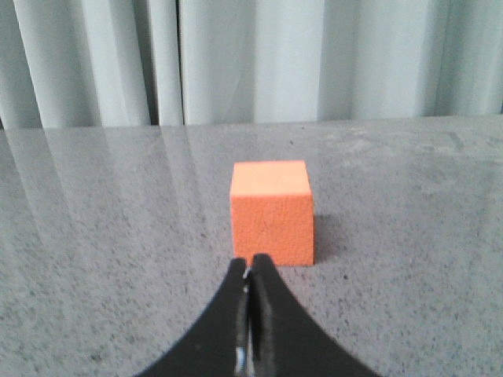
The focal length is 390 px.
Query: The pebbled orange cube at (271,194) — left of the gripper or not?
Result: No
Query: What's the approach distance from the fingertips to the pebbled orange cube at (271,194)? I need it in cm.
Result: 15.1
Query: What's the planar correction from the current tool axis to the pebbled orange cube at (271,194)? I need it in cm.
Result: 1.2 to the right, 3.3 down
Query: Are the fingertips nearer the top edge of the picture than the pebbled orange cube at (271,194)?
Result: No
